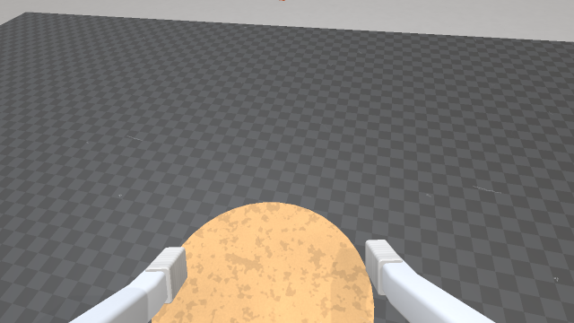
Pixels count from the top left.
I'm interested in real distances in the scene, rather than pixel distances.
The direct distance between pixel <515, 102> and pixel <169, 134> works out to 10.0 inches.
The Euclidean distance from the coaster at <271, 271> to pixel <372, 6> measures 102.3 inches.
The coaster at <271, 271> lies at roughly 5.7 inches from the camera.
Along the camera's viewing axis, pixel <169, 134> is 8.7 inches out.
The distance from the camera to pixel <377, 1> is 94.3 inches.
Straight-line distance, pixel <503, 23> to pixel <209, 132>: 99.1 inches.
